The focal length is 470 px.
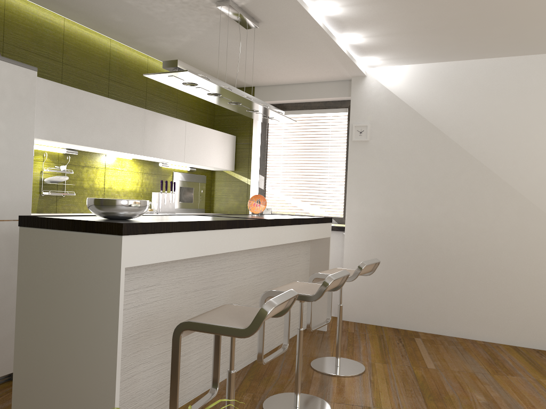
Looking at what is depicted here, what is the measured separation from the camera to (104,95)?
14.2 ft

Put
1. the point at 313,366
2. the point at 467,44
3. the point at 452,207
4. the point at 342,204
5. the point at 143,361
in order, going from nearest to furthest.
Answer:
the point at 143,361 < the point at 313,366 < the point at 467,44 < the point at 452,207 < the point at 342,204

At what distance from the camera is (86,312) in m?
2.12

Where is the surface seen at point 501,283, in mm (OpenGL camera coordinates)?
(2187, -753, -4525)

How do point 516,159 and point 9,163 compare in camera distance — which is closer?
point 9,163

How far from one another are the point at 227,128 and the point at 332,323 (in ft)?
8.83

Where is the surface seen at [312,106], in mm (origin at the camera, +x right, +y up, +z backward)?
(474, 1168, -5646)

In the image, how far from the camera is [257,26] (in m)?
3.71

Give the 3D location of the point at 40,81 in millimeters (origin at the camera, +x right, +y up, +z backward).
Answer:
(-1640, 870, -3332)

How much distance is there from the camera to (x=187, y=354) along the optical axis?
9.47ft

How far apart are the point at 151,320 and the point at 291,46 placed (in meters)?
2.79

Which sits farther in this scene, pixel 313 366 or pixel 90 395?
pixel 313 366

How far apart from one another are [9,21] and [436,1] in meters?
3.10

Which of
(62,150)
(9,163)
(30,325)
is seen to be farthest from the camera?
(62,150)

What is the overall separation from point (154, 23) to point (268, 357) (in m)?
2.75

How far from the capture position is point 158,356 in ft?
8.62

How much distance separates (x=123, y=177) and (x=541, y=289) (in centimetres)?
409

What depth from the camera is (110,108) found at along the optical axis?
395 cm

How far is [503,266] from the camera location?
4.52 m

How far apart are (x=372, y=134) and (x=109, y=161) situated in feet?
8.86

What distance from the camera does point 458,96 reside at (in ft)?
15.5

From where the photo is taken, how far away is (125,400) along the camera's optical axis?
2396 millimetres

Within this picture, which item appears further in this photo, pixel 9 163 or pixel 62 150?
pixel 62 150
